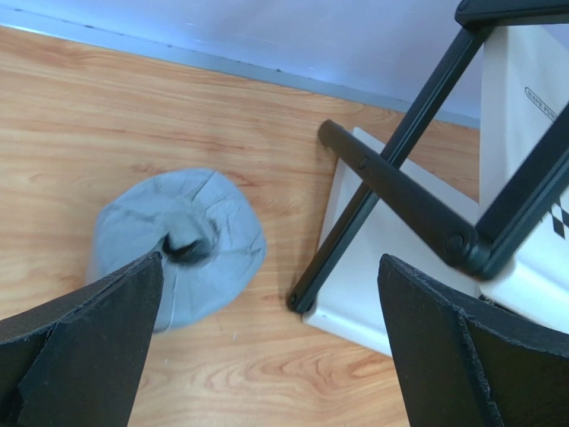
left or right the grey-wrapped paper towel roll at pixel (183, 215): left
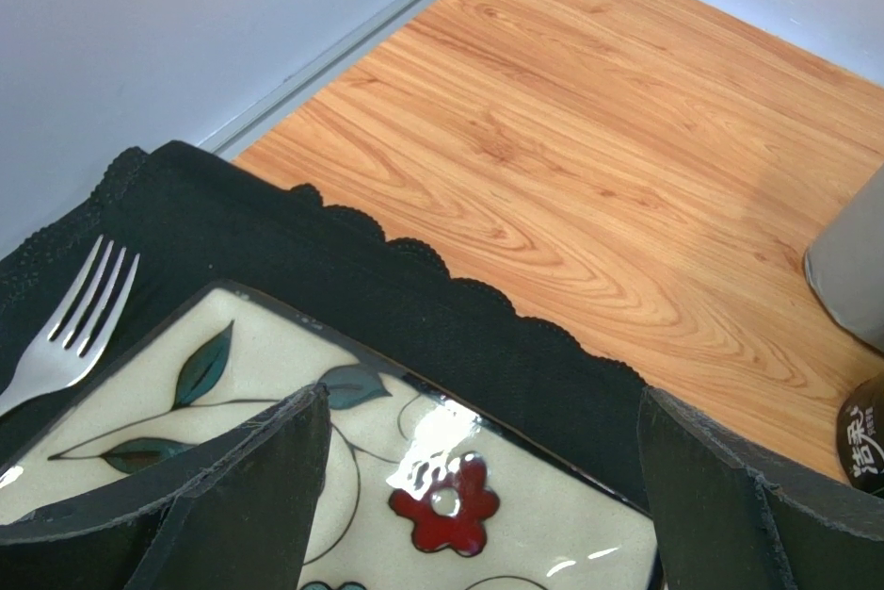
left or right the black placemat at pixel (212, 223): left
